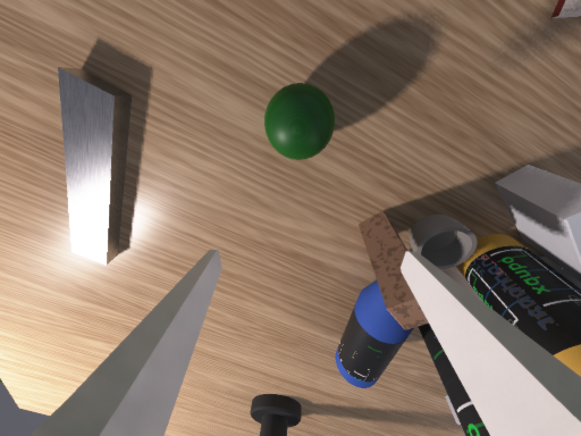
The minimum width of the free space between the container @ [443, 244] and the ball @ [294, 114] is 9.8 cm.
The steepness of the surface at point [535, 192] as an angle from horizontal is 90°.
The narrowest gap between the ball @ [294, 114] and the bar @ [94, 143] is 9.2 cm.
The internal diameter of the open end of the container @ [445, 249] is 3.3 cm.
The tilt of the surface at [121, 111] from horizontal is 90°.
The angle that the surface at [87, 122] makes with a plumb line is 90°.
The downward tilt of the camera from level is 58°.
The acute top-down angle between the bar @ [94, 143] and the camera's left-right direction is 63°.
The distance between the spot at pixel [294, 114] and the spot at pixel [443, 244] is 15.8 cm.
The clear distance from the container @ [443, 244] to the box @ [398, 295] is 1.0 cm.
